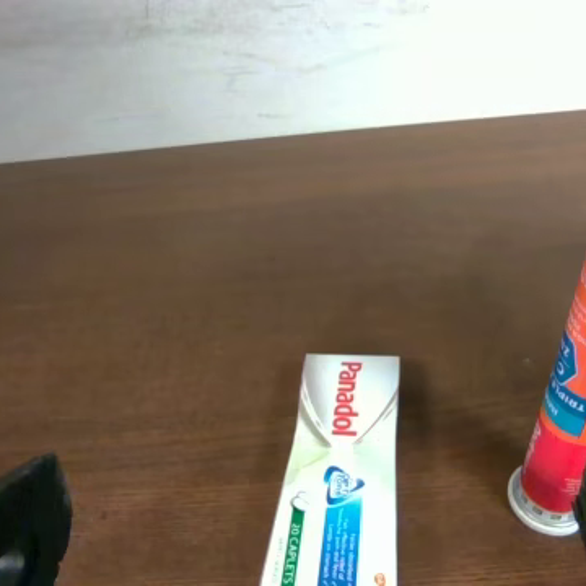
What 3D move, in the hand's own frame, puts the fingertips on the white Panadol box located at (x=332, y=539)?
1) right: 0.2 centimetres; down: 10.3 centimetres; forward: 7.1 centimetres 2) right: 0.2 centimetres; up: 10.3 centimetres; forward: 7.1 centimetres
1)

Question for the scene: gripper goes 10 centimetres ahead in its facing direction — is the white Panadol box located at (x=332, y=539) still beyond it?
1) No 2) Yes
1)

